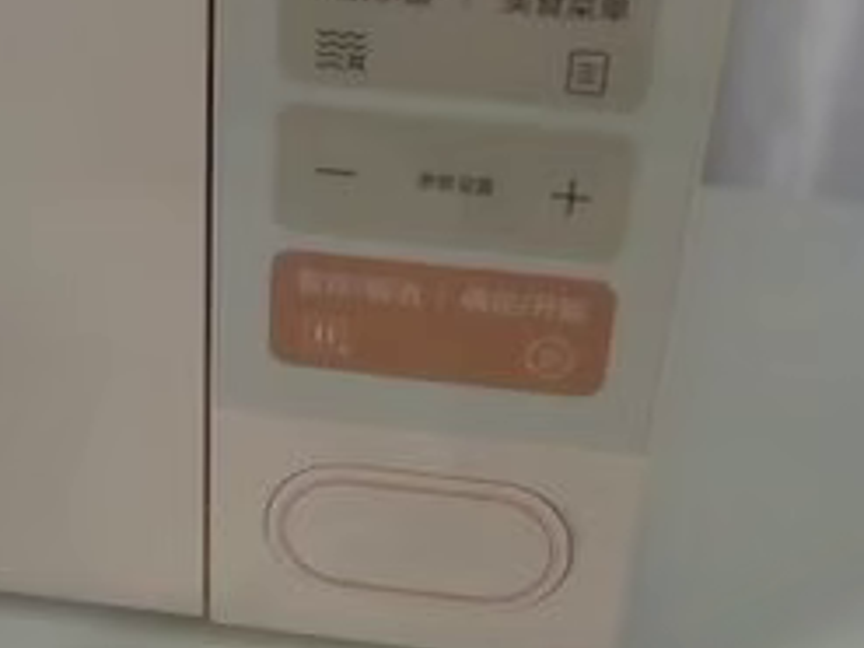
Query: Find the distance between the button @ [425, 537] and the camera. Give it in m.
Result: 0.254
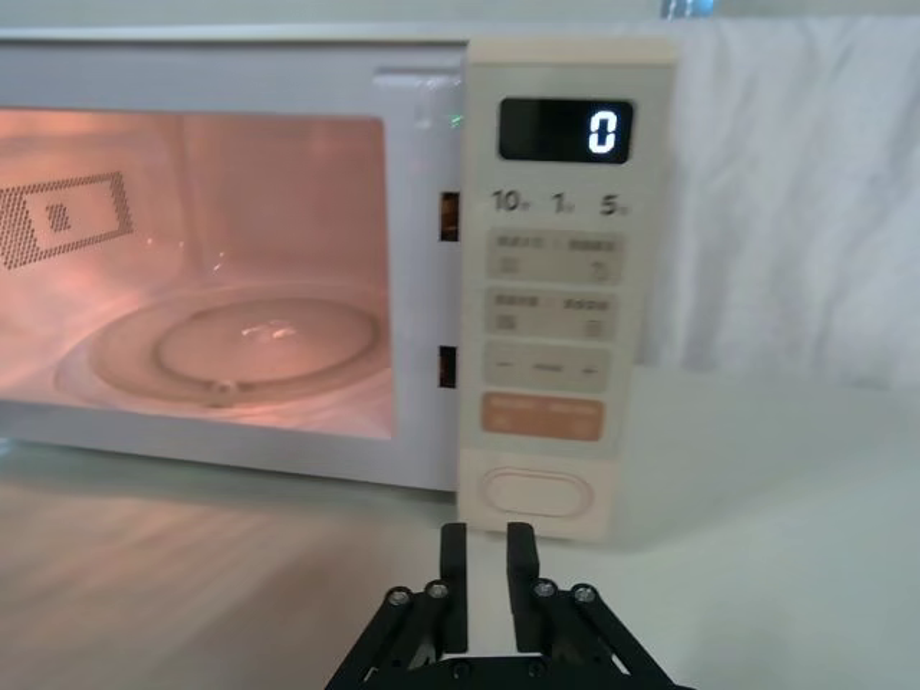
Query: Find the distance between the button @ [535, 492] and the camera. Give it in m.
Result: 0.286
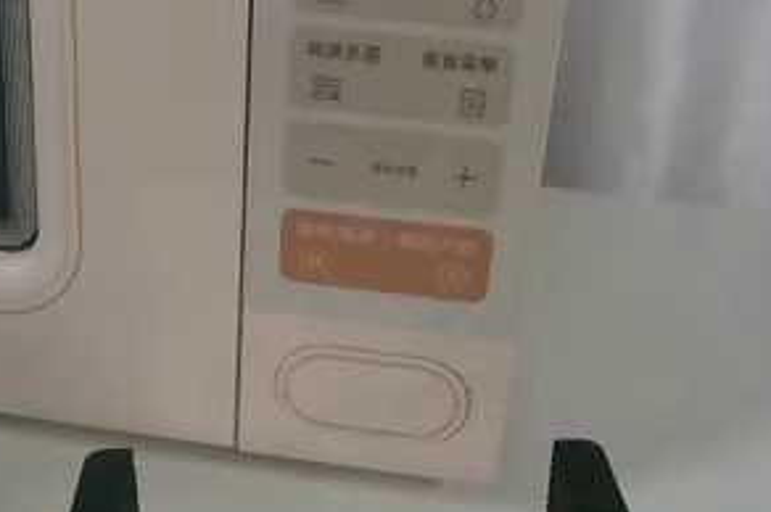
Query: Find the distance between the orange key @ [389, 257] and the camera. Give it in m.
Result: 0.286
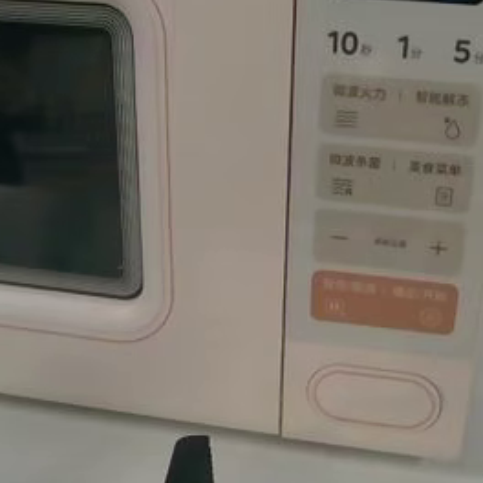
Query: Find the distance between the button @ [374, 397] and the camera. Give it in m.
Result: 0.303
